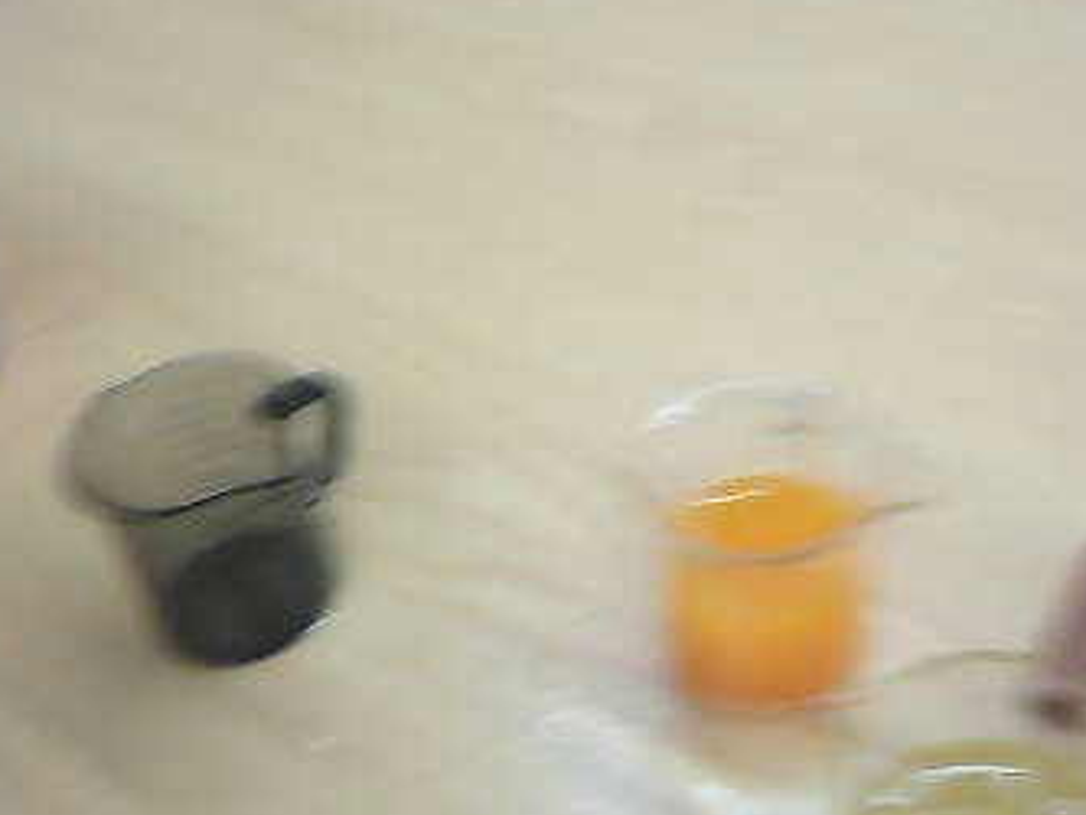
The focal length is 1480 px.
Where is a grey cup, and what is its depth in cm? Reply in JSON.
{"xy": [213, 506], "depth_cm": 35.4}
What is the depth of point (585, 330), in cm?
47.2
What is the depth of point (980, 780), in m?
0.320
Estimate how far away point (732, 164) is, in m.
0.530
